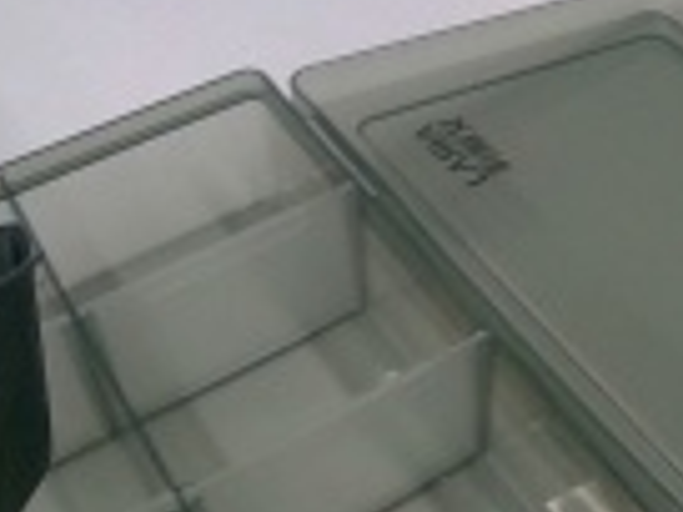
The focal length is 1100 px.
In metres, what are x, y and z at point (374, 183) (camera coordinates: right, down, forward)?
(0.008, -0.016, 0.236)

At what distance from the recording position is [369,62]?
0.297 m

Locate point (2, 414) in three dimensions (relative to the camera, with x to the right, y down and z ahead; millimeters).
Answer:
(-25, 12, 84)

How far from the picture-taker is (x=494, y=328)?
0.205 m

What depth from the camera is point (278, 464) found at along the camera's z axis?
0.638 ft

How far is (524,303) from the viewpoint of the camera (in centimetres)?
26.0

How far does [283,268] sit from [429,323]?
0.041 metres

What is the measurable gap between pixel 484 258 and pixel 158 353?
8.3 centimetres

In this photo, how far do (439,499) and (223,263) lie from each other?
6.6cm

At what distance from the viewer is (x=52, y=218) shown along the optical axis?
25.8cm

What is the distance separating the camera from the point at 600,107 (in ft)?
0.990

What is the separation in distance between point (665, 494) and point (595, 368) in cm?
7.1

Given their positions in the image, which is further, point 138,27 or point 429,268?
point 138,27

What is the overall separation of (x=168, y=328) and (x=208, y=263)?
0.017 meters

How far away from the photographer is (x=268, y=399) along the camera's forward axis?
249 mm

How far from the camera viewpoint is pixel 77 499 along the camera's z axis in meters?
0.236

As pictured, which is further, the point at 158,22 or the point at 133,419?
the point at 158,22

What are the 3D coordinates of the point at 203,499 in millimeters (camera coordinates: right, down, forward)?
(-23, 41, 190)

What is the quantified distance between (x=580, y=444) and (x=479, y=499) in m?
0.041

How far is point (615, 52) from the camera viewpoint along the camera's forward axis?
315 mm
